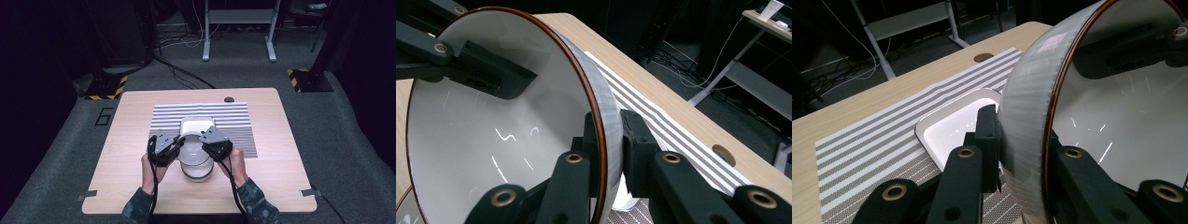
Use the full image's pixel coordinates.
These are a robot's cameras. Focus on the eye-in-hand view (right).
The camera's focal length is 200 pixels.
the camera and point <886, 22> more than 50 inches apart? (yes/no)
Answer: Yes.
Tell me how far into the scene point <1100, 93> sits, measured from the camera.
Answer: 6 inches.
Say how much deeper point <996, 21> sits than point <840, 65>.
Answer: 24 inches.
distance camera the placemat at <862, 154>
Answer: 12 inches.
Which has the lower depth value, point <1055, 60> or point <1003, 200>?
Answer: Point <1055, 60>.
